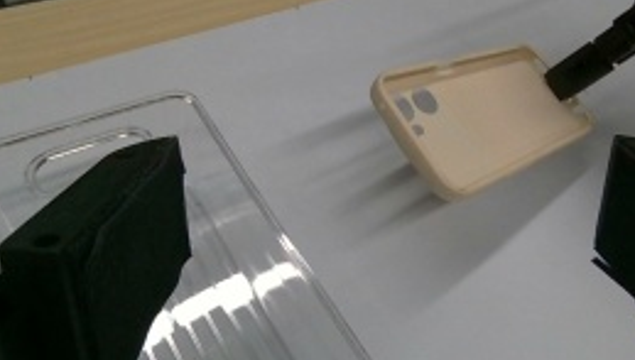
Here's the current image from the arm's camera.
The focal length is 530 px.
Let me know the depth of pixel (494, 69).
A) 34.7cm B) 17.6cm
A)

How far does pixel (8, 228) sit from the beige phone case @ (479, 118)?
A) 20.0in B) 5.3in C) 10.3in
C)

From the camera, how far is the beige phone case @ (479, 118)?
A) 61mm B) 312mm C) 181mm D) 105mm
B)

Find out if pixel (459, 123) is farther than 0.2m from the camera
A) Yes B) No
A)

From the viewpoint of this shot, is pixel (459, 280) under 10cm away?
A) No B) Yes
A)

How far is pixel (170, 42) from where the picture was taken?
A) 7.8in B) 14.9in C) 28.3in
B)

